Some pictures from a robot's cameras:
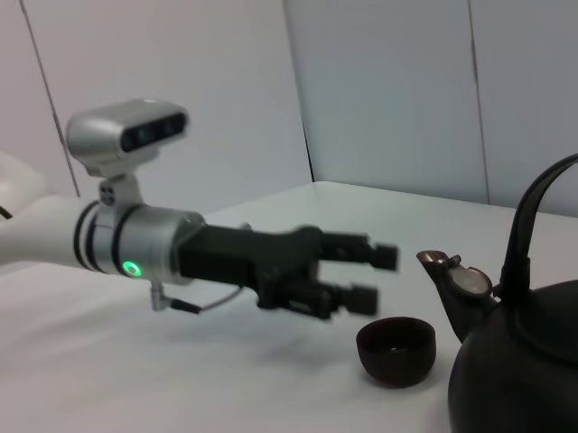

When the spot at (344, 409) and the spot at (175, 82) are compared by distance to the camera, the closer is the spot at (344, 409).
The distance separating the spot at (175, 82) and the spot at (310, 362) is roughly 57.6 centimeters.
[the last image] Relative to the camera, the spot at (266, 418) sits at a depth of 34.7 centimeters.
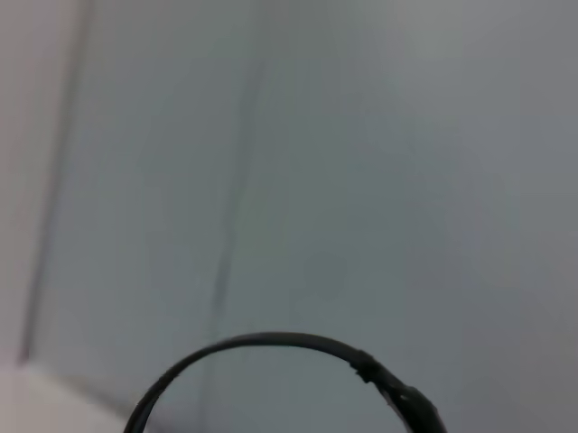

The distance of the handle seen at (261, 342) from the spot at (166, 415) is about 17.5 centimeters.
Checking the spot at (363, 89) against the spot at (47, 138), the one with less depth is the spot at (363, 89).
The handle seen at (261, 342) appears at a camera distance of 55.2 centimeters.
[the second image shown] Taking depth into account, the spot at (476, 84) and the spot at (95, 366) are 58.8 centimeters apart.
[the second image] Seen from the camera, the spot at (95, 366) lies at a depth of 72.8 centimeters.
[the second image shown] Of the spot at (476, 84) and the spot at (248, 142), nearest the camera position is the spot at (476, 84).
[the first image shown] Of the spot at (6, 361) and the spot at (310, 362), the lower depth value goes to the spot at (310, 362).
